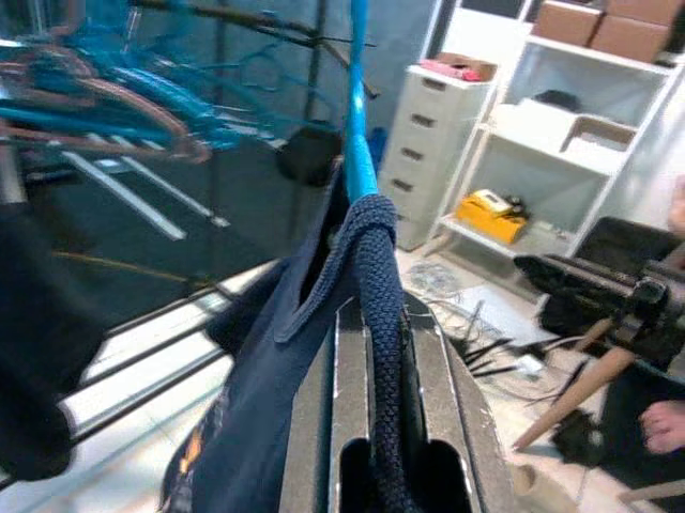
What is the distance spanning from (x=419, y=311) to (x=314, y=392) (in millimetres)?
27

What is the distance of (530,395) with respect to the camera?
1.254m

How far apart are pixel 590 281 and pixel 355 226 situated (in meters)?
0.287

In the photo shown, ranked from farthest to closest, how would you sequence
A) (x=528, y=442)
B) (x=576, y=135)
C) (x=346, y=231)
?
(x=576, y=135) > (x=528, y=442) > (x=346, y=231)

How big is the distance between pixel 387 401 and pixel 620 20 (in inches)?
66.58

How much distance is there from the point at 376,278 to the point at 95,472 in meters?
0.967

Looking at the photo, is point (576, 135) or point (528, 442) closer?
point (528, 442)

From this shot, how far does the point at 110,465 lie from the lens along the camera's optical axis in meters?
0.837

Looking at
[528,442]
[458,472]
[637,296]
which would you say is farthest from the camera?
[528,442]

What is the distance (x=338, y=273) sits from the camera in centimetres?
10.7

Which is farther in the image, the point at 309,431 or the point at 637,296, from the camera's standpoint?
the point at 637,296

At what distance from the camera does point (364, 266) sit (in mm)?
96

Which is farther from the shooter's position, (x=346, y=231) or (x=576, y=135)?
(x=576, y=135)

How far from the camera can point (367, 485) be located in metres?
0.067

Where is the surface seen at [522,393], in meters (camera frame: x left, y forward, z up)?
(-0.499, 1.258, -0.400)

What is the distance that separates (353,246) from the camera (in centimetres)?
10.4

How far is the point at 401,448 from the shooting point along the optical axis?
0.073m

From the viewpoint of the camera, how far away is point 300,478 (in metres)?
0.064

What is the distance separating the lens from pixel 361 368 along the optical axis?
7.5cm

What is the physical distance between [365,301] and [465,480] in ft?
0.125

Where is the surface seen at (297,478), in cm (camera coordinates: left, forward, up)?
(0.8, 6.4, -3.3)

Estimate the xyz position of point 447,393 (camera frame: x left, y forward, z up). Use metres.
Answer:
(-0.016, 0.071, -0.023)
